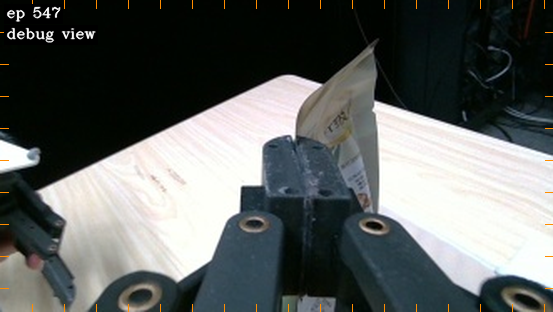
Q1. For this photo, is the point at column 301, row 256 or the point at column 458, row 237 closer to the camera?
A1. the point at column 301, row 256

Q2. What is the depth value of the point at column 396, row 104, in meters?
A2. 1.499 m

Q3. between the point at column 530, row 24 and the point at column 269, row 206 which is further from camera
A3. the point at column 530, row 24

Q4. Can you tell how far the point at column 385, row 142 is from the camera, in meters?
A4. 0.478 m

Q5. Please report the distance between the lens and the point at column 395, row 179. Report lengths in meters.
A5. 0.418 m

